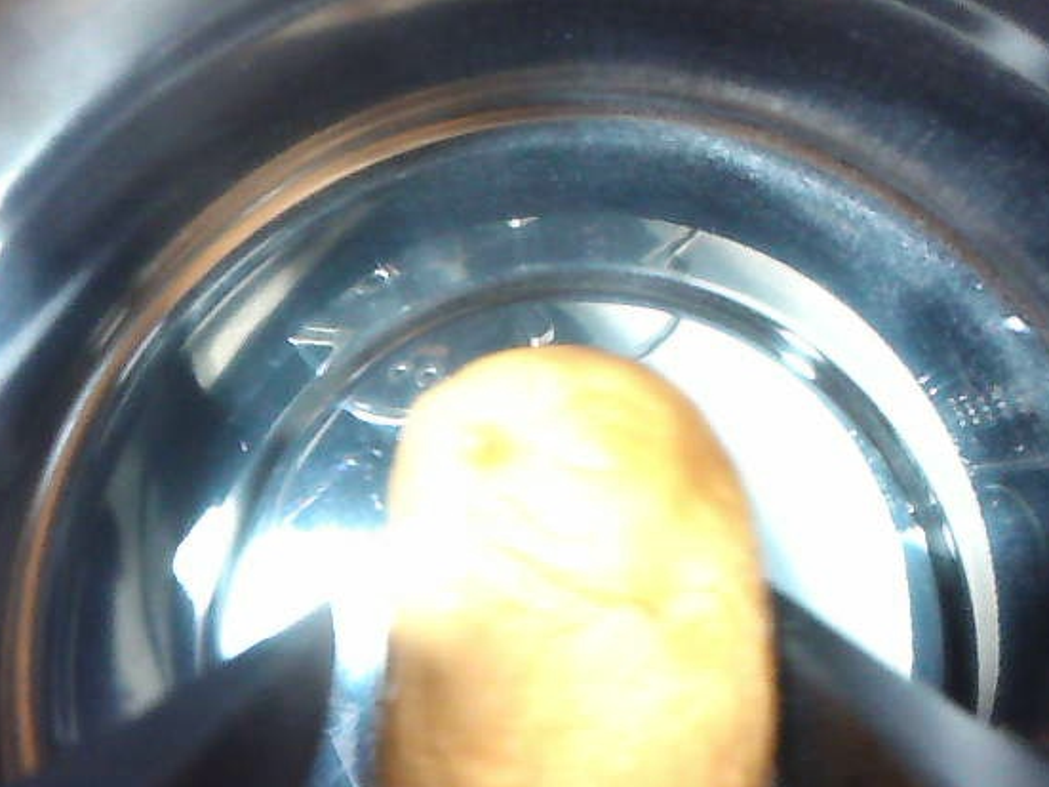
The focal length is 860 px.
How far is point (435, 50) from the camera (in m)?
0.117
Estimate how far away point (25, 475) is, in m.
0.123
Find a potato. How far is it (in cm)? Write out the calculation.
Position in the image: (575, 603)
Endpoints: (391, 606), (768, 606)
Apparent size = 768 − 391 = 377 px
Physical size ≈ 4.4 cm
Depth = focal length × physical size ÷ apparent size = 860 × 4.4 ÷ 377 = 10.0 cm
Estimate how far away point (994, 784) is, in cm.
7.5
